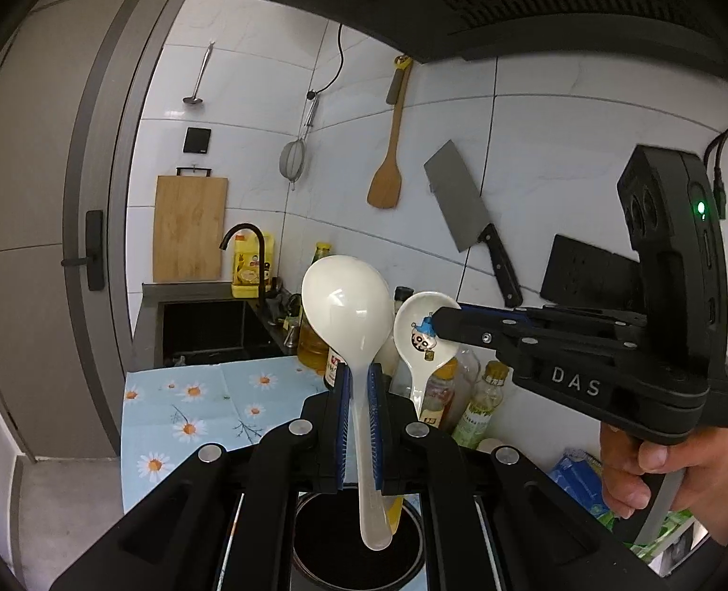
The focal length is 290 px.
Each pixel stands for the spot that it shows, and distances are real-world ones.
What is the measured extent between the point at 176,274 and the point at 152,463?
0.740 metres

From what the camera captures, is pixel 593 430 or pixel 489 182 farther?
pixel 489 182

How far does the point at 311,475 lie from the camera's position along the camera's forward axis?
0.214ft

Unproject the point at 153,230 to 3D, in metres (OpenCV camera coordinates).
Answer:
(-0.695, -0.220, 0.768)

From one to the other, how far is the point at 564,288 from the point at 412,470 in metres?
0.354

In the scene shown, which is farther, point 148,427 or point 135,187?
point 135,187

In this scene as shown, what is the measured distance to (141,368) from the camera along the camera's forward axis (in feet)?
1.594

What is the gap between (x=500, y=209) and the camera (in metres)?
0.391

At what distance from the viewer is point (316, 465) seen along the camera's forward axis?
2.70 inches

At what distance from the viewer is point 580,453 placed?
0.272 m

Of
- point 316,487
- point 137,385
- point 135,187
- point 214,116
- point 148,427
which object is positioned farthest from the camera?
point 214,116

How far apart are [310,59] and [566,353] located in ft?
4.094

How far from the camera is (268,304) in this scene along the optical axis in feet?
3.082

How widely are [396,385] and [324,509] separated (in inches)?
12.61

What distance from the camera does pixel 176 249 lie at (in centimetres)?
83.8

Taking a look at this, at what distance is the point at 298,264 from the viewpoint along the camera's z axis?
3.157 feet

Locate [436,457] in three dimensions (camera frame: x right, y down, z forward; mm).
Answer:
(19, 43, 68)

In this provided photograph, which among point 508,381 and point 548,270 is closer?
point 548,270

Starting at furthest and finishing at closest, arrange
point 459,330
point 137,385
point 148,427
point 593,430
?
point 137,385 > point 148,427 > point 593,430 > point 459,330

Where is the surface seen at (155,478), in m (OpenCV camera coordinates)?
(-0.291, 0.255, 0.268)

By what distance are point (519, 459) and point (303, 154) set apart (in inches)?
37.52

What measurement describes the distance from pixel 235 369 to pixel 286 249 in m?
0.576

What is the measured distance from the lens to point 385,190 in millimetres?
580
